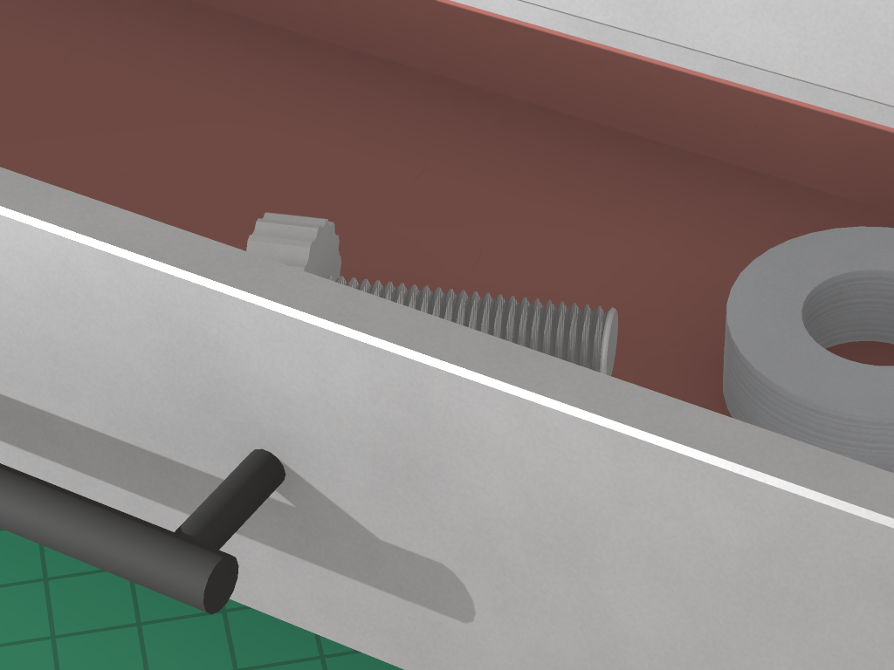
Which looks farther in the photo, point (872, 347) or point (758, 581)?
point (872, 347)

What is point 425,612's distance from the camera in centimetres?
50.5

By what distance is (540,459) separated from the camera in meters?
0.466

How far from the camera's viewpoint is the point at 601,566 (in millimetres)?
473

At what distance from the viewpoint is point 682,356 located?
0.588m

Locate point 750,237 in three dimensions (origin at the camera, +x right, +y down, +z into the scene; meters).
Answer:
(0.068, -0.022, 0.620)

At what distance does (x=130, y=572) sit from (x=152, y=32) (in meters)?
0.241

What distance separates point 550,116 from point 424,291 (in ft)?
0.356

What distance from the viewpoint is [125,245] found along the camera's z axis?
0.494m

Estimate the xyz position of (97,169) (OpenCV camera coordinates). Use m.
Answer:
(-0.082, -0.039, 0.646)

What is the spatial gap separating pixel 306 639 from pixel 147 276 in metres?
0.201

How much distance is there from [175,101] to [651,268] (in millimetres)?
131

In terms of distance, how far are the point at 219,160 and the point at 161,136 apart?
0.058 feet

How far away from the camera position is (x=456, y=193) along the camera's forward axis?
0.636 m

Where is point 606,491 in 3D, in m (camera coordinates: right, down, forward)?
(0.027, 0.026, 0.462)

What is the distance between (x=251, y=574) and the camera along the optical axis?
526 mm

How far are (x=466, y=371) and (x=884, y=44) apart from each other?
97 millimetres

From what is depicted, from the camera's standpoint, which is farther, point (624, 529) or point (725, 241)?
point (725, 241)

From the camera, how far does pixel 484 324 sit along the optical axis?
56.0 cm

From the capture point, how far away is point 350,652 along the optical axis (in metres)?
0.670

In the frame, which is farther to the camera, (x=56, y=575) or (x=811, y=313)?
(x=56, y=575)

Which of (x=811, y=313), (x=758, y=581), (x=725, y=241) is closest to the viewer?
(x=758, y=581)

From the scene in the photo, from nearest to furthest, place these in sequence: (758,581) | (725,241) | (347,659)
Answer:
1. (758,581)
2. (725,241)
3. (347,659)
